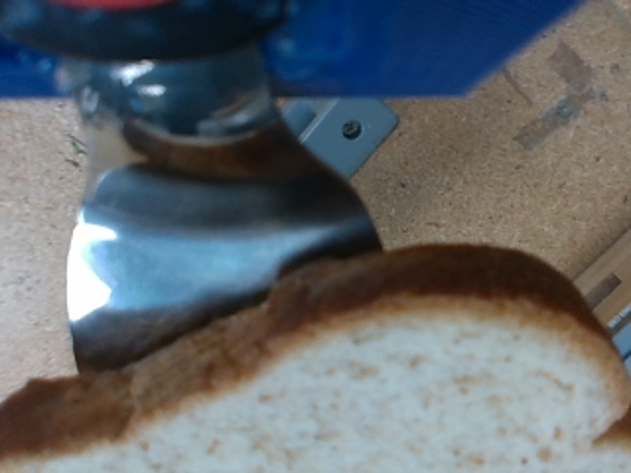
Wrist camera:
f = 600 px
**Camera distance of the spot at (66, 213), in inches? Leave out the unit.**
10.9

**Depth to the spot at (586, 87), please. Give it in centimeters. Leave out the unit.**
27.4

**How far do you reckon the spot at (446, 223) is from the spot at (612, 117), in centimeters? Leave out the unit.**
8.9

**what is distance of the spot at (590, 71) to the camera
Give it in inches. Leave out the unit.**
10.7

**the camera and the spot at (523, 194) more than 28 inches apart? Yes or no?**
no

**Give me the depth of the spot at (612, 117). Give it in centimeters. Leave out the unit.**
28.1

